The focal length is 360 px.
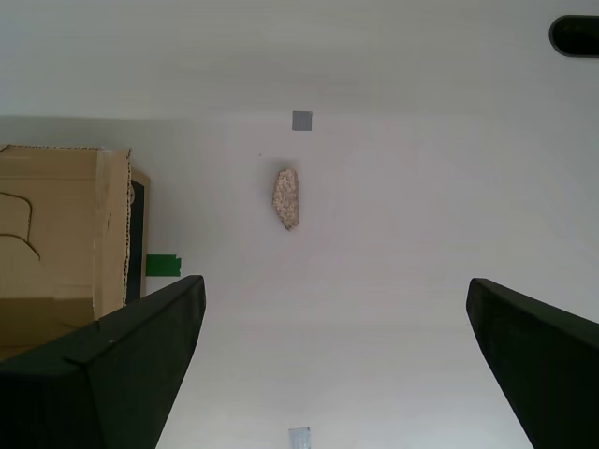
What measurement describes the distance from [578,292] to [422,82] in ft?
1.080

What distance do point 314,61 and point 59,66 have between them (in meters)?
0.324

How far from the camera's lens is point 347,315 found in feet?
1.429

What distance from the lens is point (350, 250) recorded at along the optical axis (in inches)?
17.52

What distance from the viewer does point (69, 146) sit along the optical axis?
1.459 ft

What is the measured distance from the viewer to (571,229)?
458mm

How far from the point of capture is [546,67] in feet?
1.589

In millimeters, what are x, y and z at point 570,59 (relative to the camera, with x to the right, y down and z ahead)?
(357, -229, 487)

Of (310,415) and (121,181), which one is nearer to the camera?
(121,181)

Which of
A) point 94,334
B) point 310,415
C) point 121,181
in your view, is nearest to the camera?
point 94,334

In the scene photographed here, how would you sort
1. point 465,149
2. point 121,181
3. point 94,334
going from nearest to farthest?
point 94,334, point 121,181, point 465,149

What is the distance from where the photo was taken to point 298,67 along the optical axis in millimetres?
470

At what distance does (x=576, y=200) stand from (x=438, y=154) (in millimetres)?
187

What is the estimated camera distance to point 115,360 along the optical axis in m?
0.064

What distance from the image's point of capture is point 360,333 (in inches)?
17.07

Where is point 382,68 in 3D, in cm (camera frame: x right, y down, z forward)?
(9.9, -21.0, 47.4)

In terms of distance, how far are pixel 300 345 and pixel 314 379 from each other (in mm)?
42

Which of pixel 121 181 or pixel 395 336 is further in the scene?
pixel 395 336

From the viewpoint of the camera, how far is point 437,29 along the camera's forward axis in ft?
1.590

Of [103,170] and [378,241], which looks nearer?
[103,170]

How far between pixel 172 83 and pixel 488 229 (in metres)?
0.440

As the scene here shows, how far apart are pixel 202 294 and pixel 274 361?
0.349 metres

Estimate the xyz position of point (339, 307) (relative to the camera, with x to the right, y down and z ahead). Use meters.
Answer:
(0.039, 0.095, 0.436)
